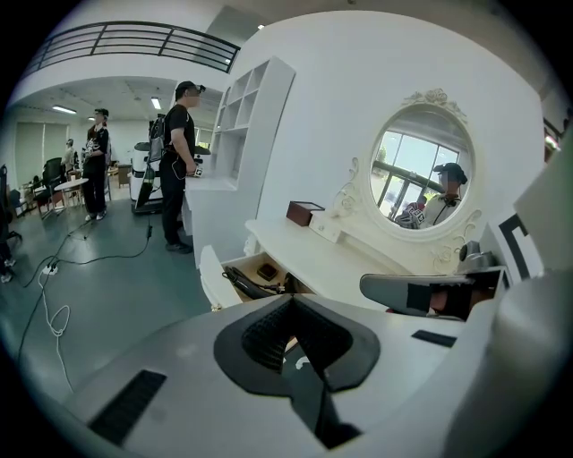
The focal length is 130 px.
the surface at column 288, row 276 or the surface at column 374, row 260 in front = The surface at column 288, row 276
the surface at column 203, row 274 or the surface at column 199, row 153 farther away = The surface at column 199, row 153
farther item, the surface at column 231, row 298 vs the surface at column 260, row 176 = The surface at column 260, row 176
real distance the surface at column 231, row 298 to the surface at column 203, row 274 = 11.2 cm
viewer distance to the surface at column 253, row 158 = 97.7 cm
